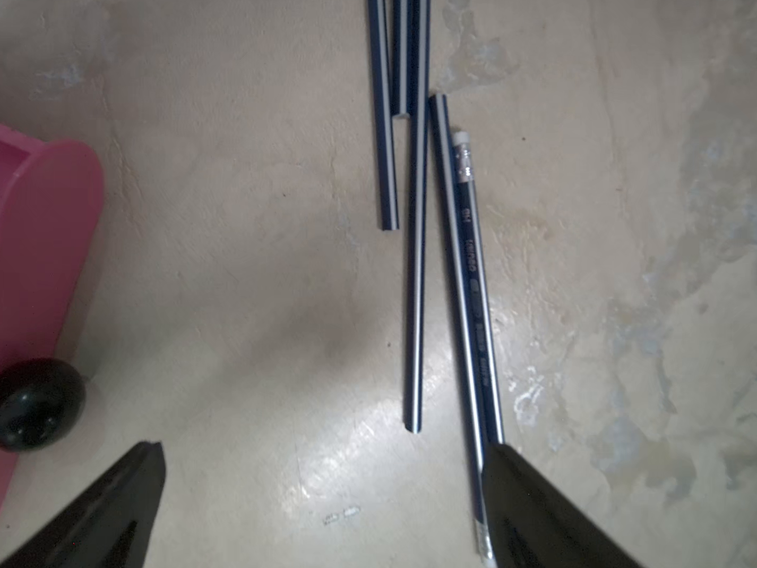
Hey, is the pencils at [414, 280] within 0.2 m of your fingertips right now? Yes.
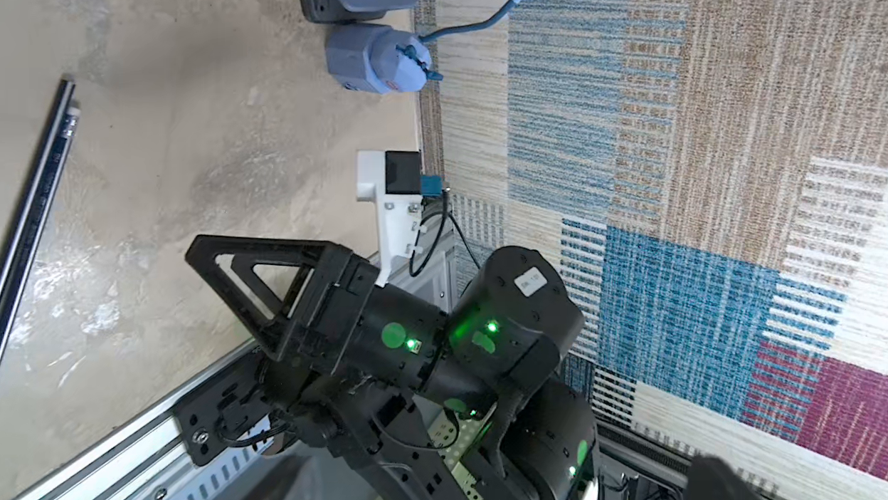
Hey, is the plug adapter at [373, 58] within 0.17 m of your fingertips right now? No.
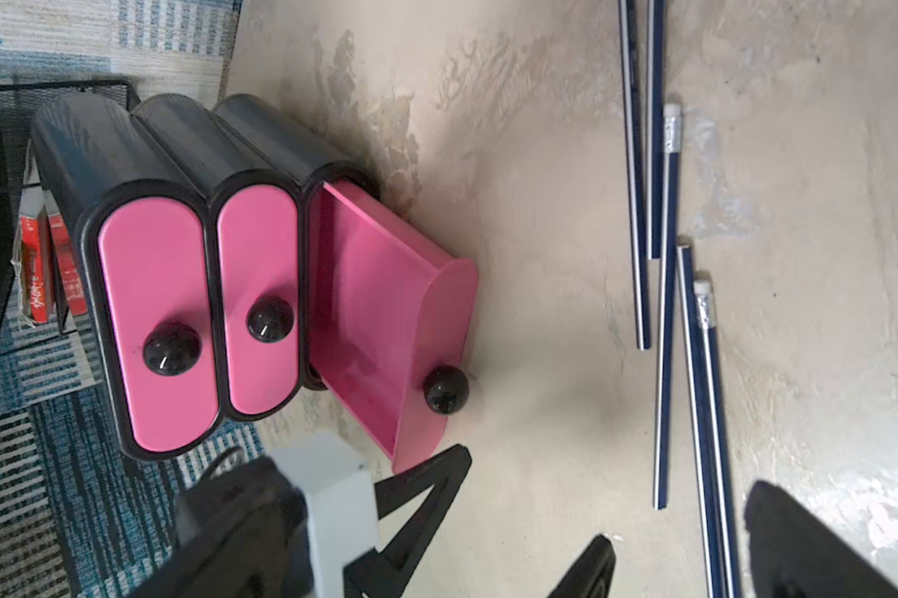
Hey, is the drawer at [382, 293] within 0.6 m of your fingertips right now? Yes.
